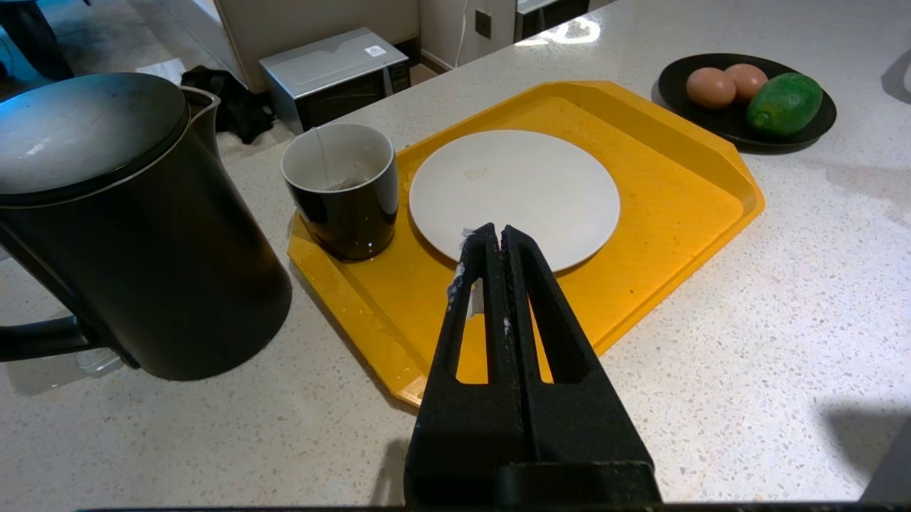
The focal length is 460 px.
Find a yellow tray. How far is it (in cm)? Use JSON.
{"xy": [691, 196], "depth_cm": 48.3}
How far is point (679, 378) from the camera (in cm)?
34.8
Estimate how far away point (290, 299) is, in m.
0.393
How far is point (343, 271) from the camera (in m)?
0.417
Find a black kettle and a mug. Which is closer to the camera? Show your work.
Black kettle: pixel (131, 232), depth: about 25.1 cm
Mug: pixel (339, 171), depth: about 42.4 cm
Depths: 25.1 < 42.4
Closer to the camera: black kettle
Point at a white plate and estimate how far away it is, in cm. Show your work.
Position in the image: (507, 176)
Edges: (411, 186), (619, 210)
Apparent span = sqrt((619 - 411)^2 + (210 - 186)^2) = 209 px
True span: about 20.7 cm
Depth = focal length * true span / apparent span = 460 * 20.7 / 209 = 45.6 cm
